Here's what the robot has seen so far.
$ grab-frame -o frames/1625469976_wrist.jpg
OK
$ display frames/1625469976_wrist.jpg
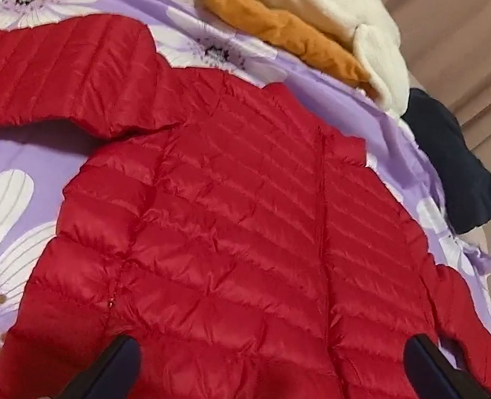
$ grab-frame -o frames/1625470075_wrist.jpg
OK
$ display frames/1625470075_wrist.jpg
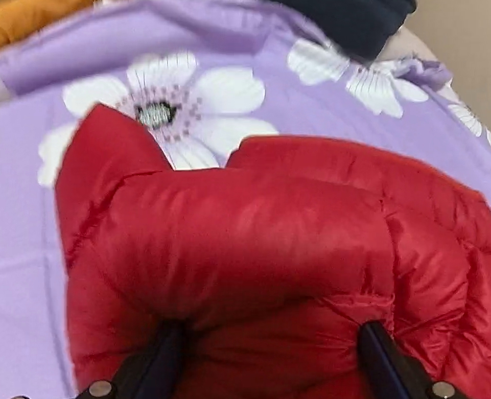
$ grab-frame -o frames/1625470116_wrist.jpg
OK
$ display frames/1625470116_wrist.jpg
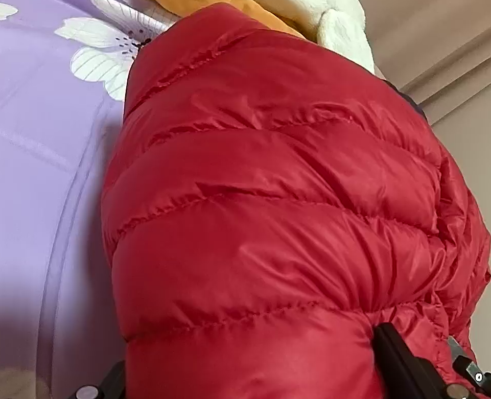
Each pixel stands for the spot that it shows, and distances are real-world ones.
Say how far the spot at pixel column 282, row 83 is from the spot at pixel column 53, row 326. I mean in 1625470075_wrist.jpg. About 34.4 cm.
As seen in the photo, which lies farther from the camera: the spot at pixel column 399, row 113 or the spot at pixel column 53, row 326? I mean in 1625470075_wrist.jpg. The spot at pixel column 399, row 113.
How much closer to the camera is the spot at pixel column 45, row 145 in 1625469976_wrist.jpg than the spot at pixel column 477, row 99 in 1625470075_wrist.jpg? 55.6 cm.
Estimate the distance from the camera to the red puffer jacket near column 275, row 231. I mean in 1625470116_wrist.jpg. About 9.4 cm.
